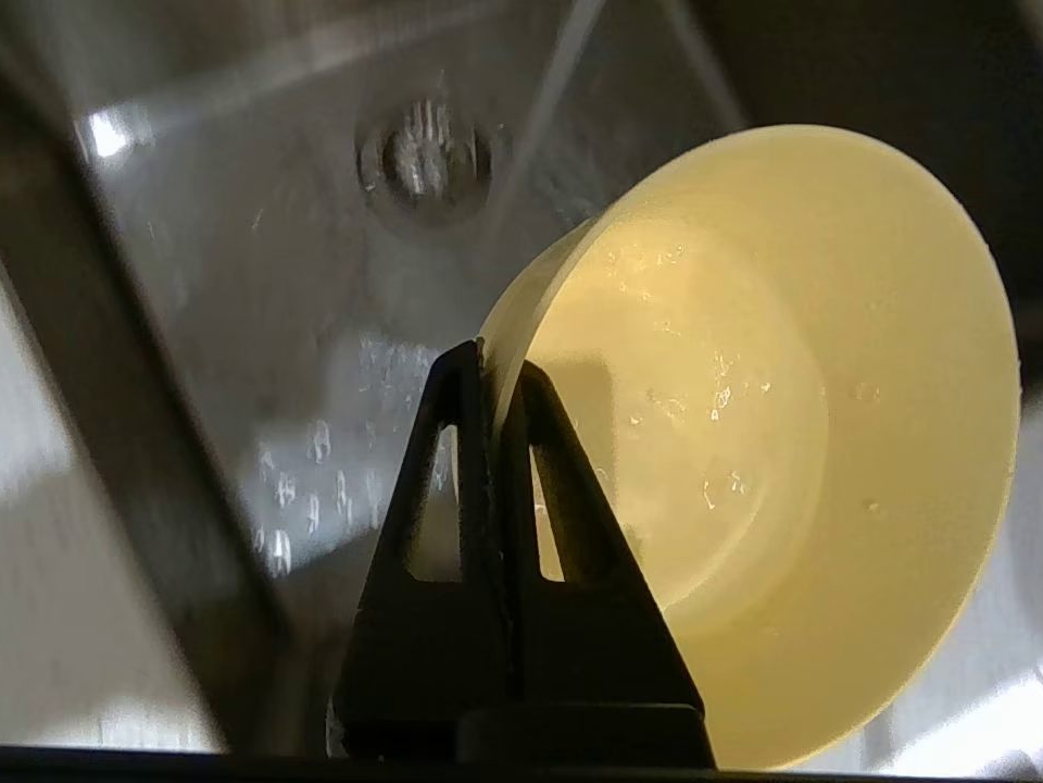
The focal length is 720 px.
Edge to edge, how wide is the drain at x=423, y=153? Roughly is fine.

~4 inches

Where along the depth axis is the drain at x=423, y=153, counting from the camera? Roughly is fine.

~21 inches

